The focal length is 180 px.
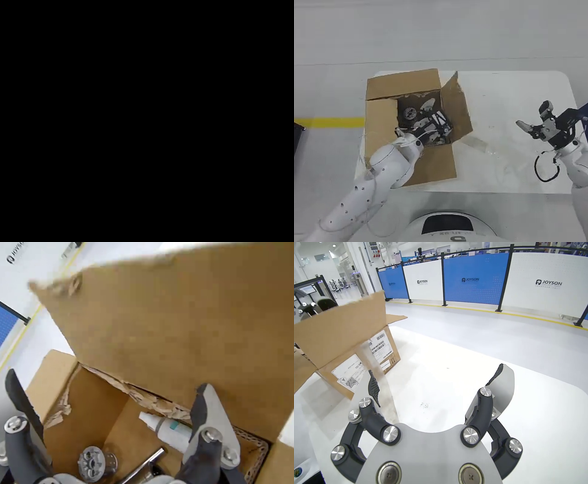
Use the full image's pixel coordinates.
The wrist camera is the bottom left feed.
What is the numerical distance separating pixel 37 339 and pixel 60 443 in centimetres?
220.8

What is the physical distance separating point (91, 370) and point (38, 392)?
4.29 inches

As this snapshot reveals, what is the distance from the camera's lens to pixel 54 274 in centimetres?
249.2

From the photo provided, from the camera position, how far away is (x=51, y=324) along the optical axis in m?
2.027

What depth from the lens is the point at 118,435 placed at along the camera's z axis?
33.7 centimetres

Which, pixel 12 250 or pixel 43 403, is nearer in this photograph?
pixel 43 403

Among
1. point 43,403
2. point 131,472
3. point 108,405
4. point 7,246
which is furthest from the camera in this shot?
point 7,246

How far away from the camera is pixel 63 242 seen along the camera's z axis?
2434mm

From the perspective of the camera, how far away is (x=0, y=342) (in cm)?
222.3

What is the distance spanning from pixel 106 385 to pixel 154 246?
184.9 cm

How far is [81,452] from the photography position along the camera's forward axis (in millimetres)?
293

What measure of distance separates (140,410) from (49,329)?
2091 millimetres

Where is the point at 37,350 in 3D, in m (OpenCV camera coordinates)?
(-1.291, -0.163, 1.923)

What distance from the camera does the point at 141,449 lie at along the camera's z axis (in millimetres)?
307

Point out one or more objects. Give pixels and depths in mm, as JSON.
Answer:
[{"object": "rod", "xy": [137, 470], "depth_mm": 271}, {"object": "bottle", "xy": [168, 429], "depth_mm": 270}]

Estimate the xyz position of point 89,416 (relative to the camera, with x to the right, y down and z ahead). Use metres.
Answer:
(-0.097, 0.093, 0.291)

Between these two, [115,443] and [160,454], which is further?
[115,443]

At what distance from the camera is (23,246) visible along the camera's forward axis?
2.079 metres
